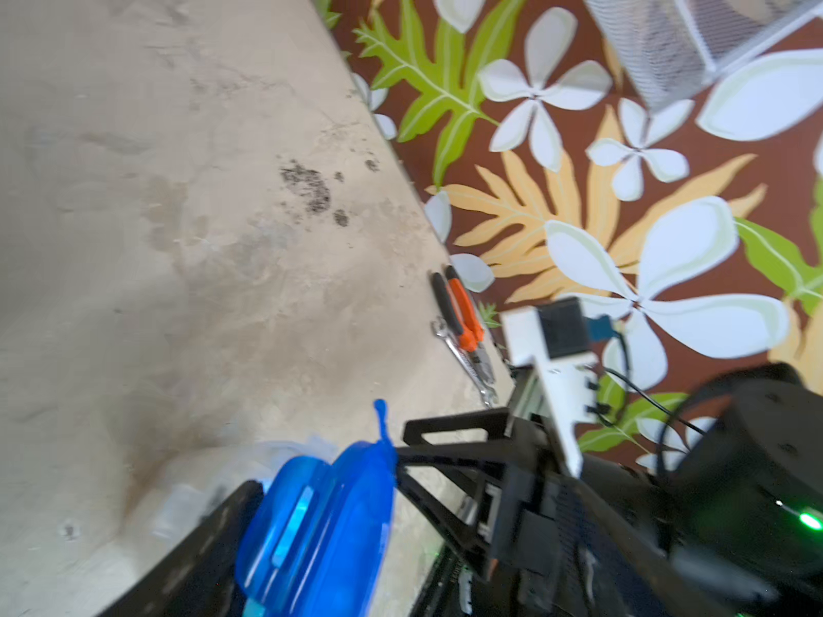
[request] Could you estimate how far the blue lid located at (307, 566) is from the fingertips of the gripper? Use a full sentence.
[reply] The distance separating the blue lid located at (307, 566) from the fingertips is 31 millimeters.
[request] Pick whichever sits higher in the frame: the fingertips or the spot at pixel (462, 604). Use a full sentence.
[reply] The fingertips are higher in the frame.
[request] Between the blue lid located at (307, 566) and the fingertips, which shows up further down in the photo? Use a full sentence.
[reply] In the photo, the blue lid located at (307, 566) appears further down.
